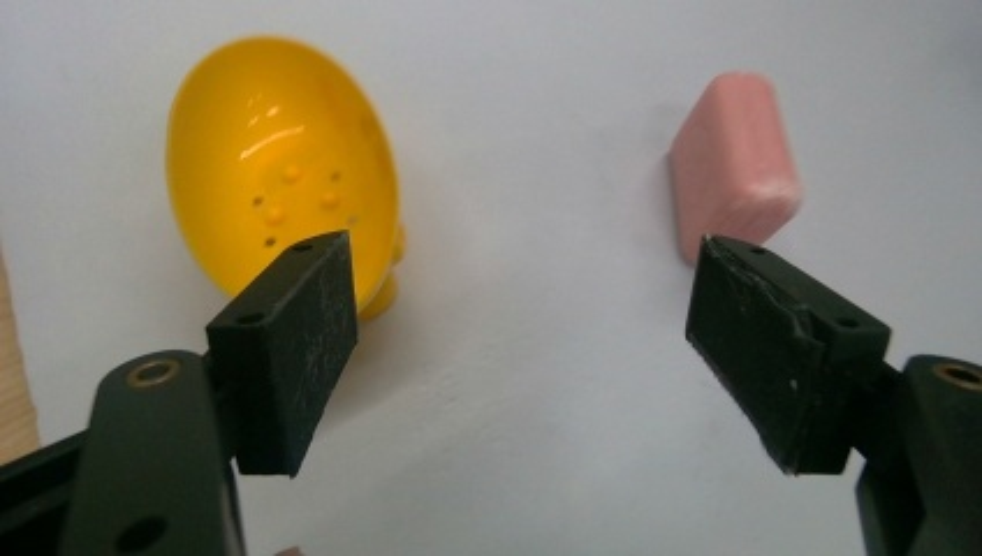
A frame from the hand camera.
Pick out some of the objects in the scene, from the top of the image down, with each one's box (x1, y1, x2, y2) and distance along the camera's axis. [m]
1. yellow plastic soap dish: [167, 37, 405, 320], 0.205 m
2. pink soap bar: [669, 72, 801, 264], 0.202 m

